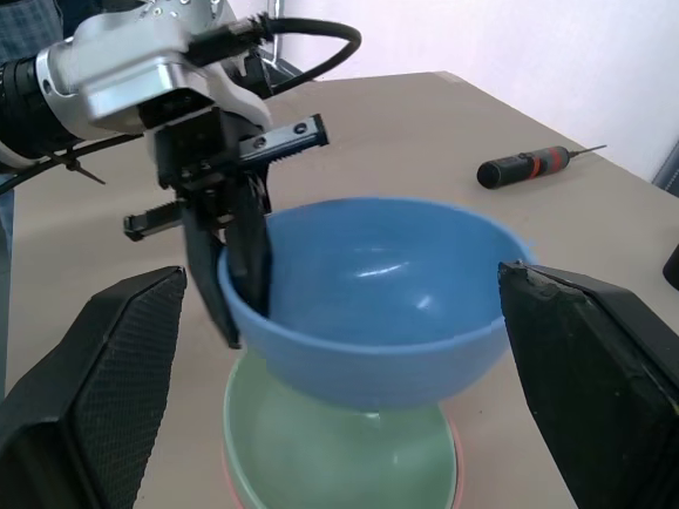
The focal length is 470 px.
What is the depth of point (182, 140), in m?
0.214
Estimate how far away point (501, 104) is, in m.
0.794
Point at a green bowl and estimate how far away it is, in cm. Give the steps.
Location: (299, 453)
Edge pixels: (224, 431), (450, 431)
Span in pixels = 450 − 224 = 226 px
Actual span ≈ 13.5 cm
Depth = focal length × actual span / span in pixels = 470 × 13.5 / 226 = 28.1 cm
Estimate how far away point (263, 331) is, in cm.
18.3
